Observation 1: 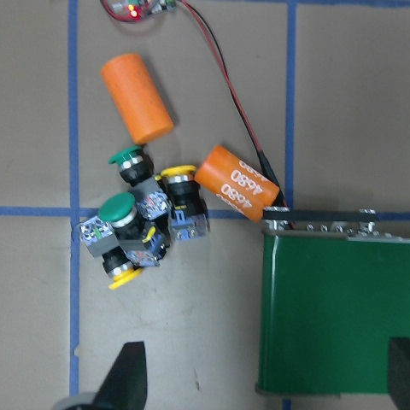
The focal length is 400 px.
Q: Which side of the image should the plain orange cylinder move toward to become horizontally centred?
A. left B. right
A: B. right
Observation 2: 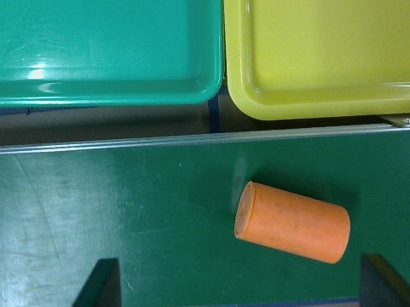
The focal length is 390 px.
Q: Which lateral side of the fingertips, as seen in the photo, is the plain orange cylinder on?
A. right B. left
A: A. right
